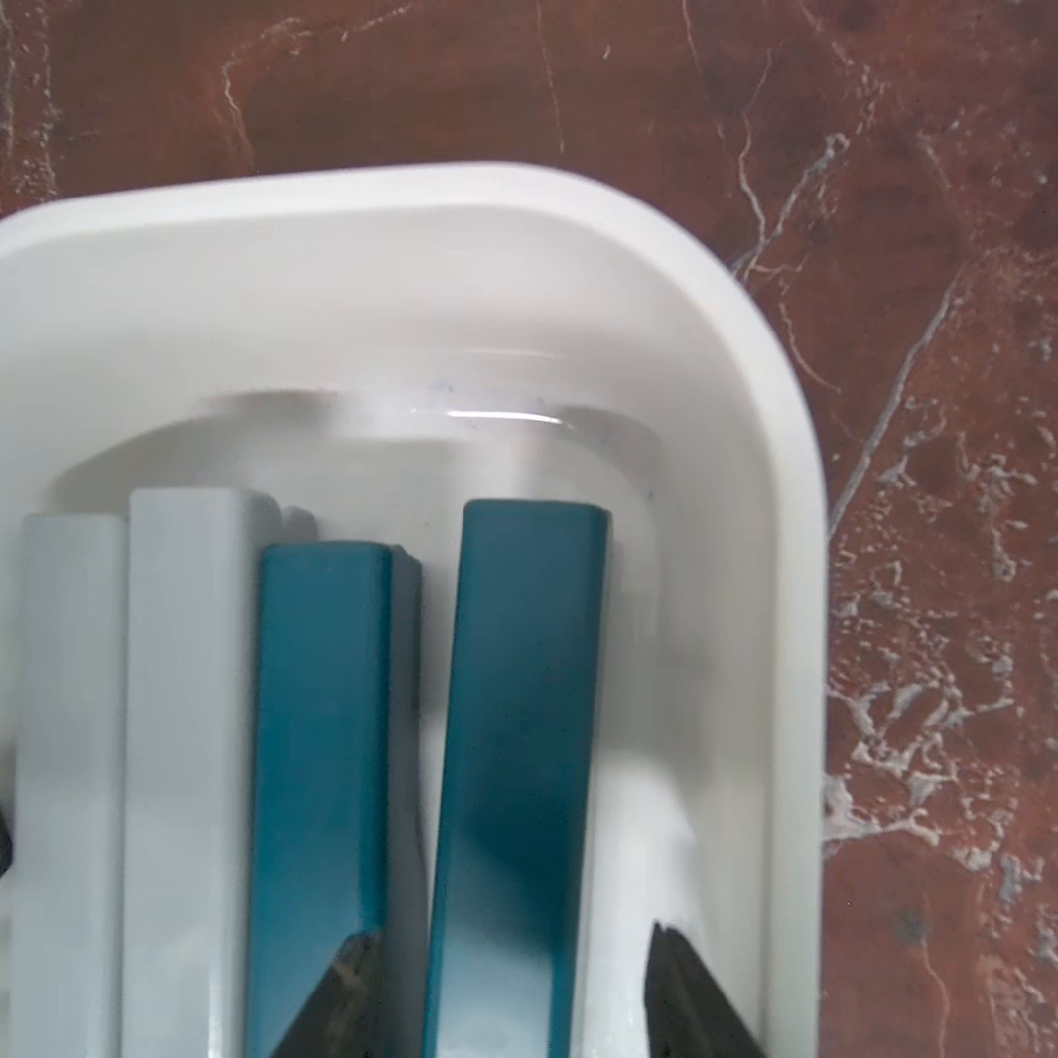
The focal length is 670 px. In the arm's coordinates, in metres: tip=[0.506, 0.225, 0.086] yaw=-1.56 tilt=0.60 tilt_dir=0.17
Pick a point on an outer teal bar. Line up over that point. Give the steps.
Outer teal bar: pixel (525, 723)
Going straight down, the gripper lands at: (531, 910)
Error right in the image ≈ -0.002 m
Error up in the image ≈ 0.031 m
Image right, in the arm's axes = (cos(yaw), sin(yaw)) = (cos(-1.56), sin(-1.56)) = (0.011, -1.000)
Image up, in the arm's axes = (-sin(yaw), cos(yaw)) = (1.000, 0.011)
Move = error right * image right + error up * image up = -0.002 * (0.011, -1.000) + 0.031 * (1.000, 0.011) = (0.031, 0.002) m
Goal = tip + move = (0.506, 0.225) + (0.031, 0.002) = (0.537, 0.227) m
Distance to move = sqrt(0.031^2 + 0.002^2) = 0.031 m
Already lined up (within 0.02 m)? 0.031 >= 0.02, so no
